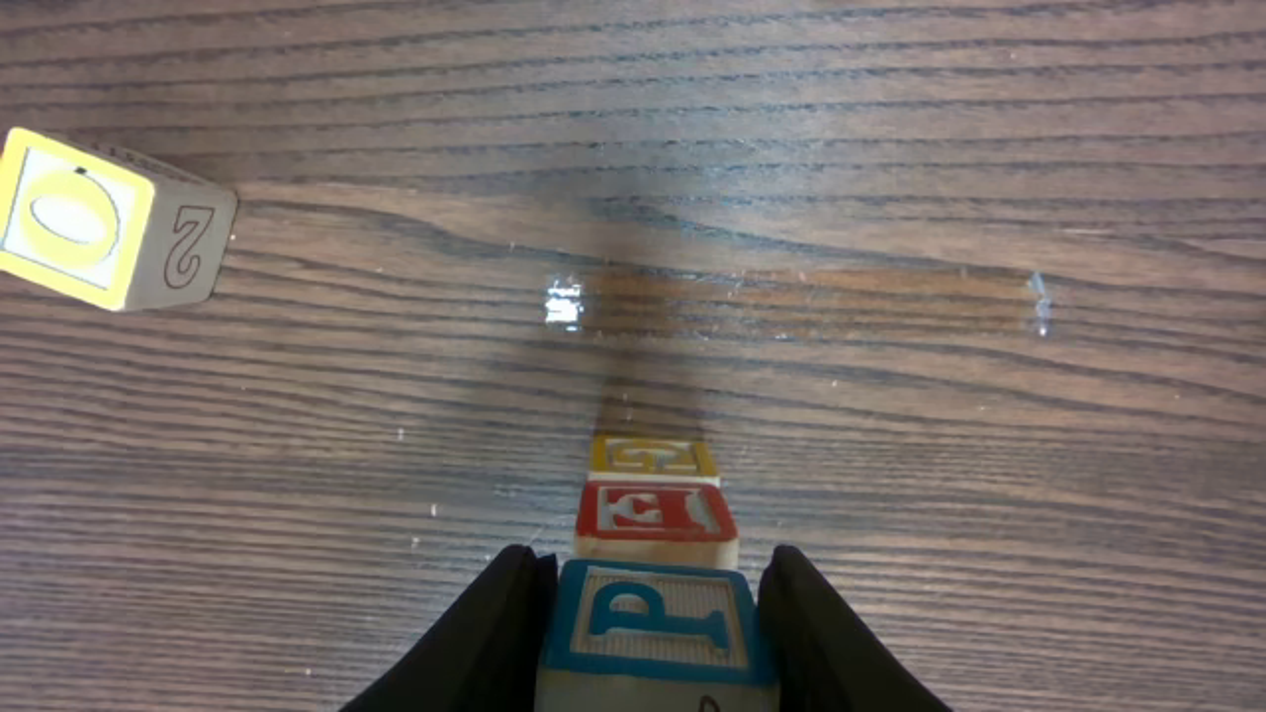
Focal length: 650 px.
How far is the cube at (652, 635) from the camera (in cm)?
8.0
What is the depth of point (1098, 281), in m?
0.168
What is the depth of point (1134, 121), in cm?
16.2
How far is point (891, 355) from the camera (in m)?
0.170
